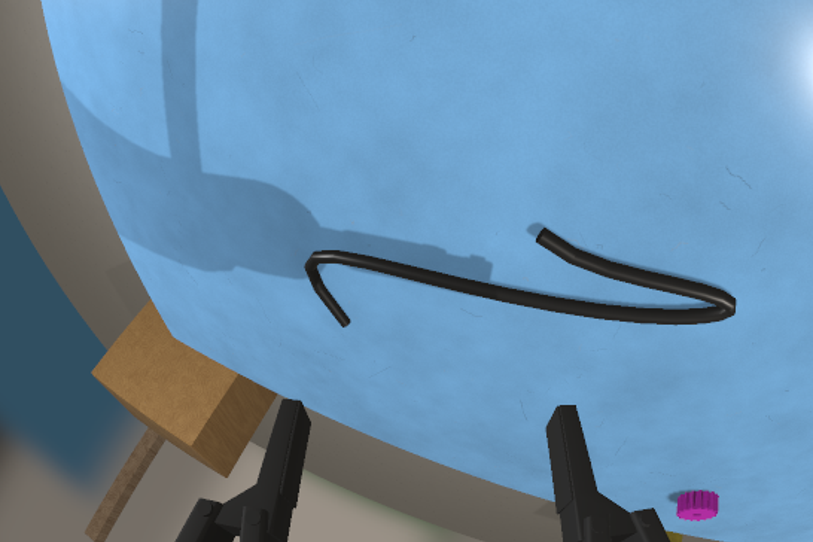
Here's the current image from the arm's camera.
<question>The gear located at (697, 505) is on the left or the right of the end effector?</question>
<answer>right</answer>
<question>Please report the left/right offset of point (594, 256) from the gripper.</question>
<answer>right: 0.061 m</answer>
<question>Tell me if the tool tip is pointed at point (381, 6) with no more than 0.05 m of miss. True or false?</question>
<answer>false</answer>
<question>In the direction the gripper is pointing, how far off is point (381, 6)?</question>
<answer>0.077 m</answer>
